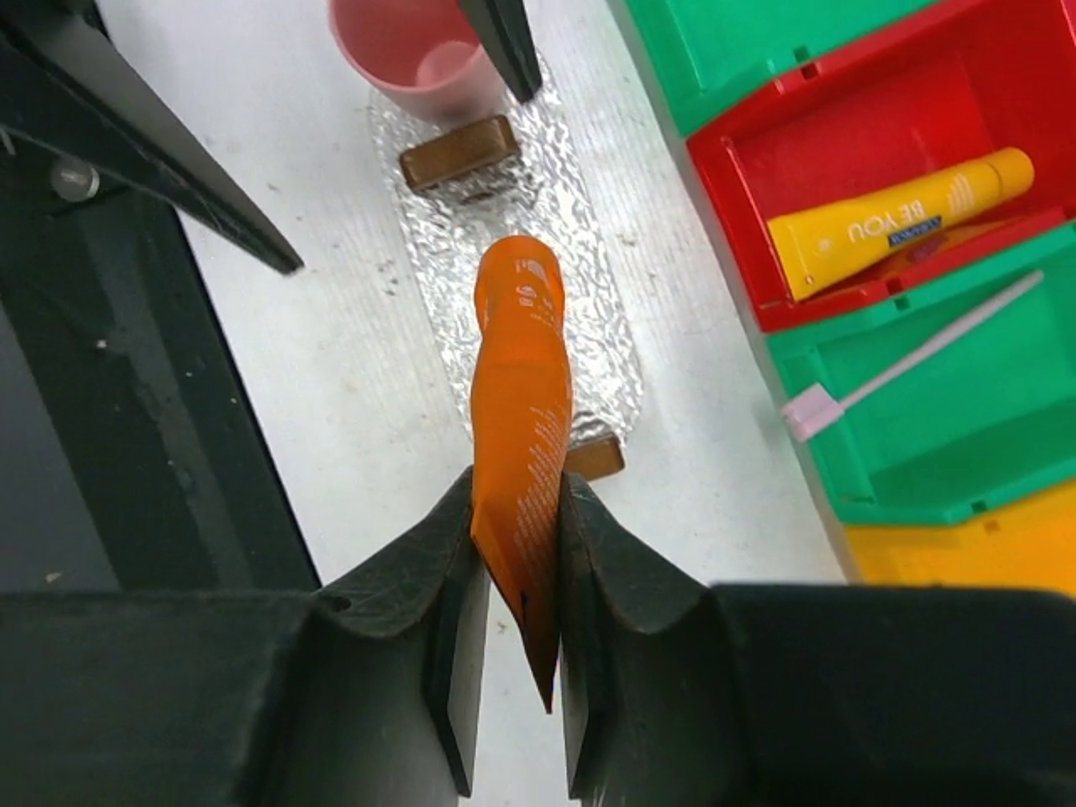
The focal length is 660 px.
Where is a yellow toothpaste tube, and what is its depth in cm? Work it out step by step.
Position in the image: (883, 224)
Endpoints: (781, 261), (1033, 177)
Span in the image = √((1033 - 781)² + (261 - 177)²) = 266 px
True span ≈ 14.7 cm
Distance from the camera = focal length × true span / span in the image = 660 × 14.7 / 266 = 36.5 cm
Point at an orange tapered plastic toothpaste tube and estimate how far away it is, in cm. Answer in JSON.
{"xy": [518, 379], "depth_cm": 13.9}
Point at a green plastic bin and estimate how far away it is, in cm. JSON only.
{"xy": [992, 439], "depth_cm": 38.4}
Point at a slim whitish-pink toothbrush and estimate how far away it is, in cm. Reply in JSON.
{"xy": [917, 353], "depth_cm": 36.6}
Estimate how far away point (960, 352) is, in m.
0.396
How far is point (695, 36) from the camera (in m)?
0.389
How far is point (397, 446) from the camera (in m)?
0.432
